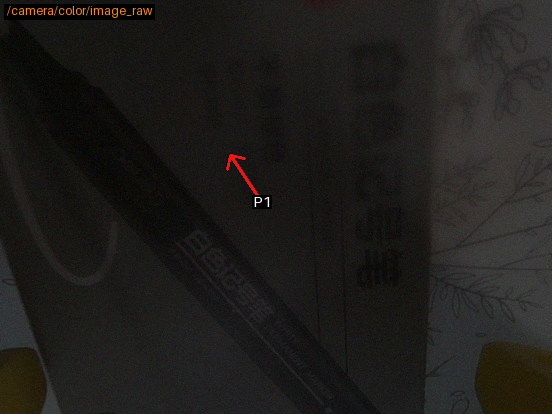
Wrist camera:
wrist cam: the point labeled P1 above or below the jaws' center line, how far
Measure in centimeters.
Shift 4.6 cm up to line up.
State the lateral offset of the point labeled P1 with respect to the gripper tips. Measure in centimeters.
0.6 cm left.
